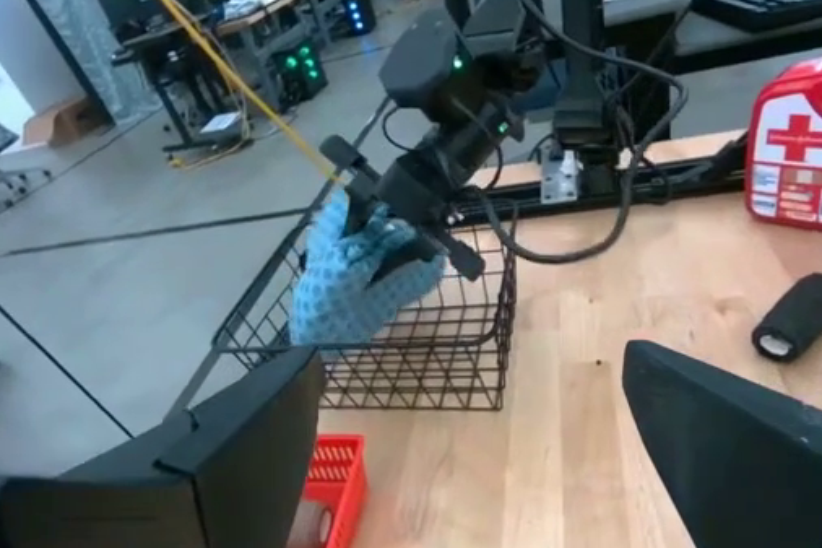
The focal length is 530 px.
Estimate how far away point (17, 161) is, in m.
5.14
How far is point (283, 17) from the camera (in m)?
4.98
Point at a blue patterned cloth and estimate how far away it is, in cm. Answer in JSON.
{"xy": [345, 278], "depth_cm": 45.7}
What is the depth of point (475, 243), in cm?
74.1
